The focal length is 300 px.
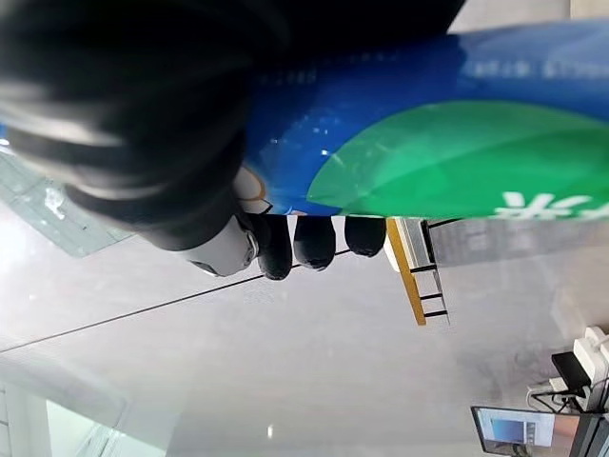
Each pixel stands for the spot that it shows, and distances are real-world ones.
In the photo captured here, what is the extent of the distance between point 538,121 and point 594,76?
0.01 meters

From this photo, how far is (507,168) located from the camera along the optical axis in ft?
0.24

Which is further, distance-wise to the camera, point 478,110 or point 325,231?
point 325,231

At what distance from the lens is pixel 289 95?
0.07 m

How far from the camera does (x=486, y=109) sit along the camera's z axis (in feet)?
0.22

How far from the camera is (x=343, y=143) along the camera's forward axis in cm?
8.0

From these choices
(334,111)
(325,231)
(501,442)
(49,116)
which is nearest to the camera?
(49,116)

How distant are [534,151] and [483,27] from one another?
37.6 cm

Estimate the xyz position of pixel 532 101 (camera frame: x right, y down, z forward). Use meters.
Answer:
(0.050, -0.030, 0.062)

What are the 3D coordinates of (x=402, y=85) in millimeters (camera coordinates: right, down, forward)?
(25, -36, 69)

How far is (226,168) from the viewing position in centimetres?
8.5

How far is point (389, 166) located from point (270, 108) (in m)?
0.04

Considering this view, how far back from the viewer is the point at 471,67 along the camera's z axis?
6.5 cm

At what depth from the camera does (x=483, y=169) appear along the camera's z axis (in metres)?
0.07

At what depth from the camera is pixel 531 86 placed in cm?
6.2

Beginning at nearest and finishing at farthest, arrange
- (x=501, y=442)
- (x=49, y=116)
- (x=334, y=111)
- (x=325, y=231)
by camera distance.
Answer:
(x=49, y=116) < (x=334, y=111) < (x=325, y=231) < (x=501, y=442)

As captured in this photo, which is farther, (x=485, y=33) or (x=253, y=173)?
(x=253, y=173)

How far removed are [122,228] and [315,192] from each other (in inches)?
2.30

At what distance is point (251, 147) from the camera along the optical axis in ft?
0.28

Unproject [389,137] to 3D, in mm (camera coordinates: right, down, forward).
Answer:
(25, -26, 75)

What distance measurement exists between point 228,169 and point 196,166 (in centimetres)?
1.2

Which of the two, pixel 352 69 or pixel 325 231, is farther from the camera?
pixel 325 231

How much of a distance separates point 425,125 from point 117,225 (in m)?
0.09
